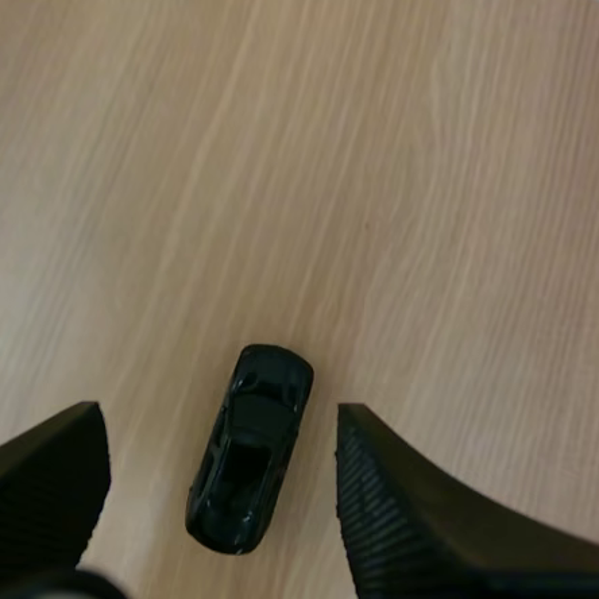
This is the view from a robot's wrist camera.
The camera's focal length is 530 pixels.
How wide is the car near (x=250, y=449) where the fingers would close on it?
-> 2.6 cm
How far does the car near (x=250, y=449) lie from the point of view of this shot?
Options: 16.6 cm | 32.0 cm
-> 16.6 cm
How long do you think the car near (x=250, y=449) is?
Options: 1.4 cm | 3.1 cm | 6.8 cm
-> 6.8 cm
